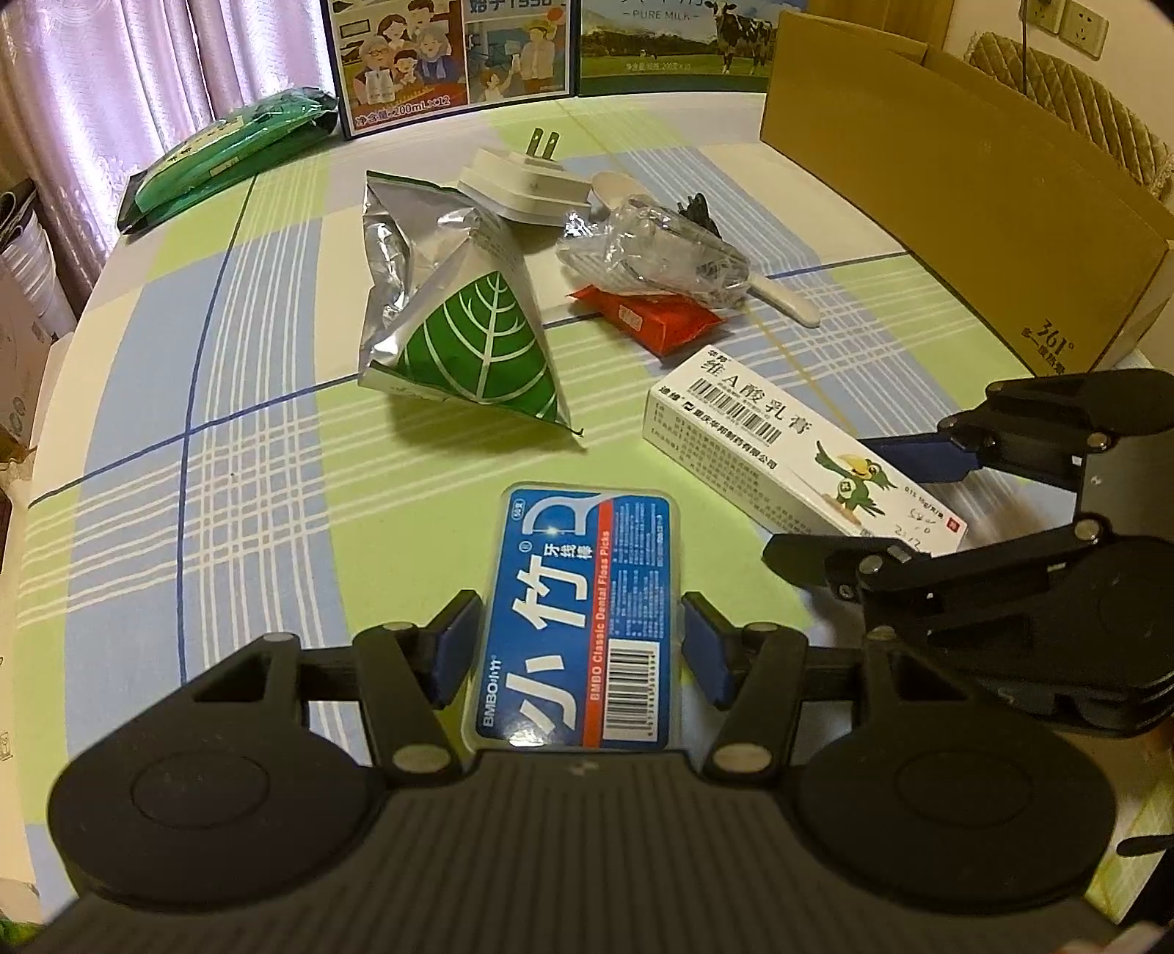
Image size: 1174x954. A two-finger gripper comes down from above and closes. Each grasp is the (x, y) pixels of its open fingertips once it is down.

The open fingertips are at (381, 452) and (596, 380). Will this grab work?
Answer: No

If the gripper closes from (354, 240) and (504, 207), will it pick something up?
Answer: No

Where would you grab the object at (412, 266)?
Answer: [[353, 310], [533, 258]]

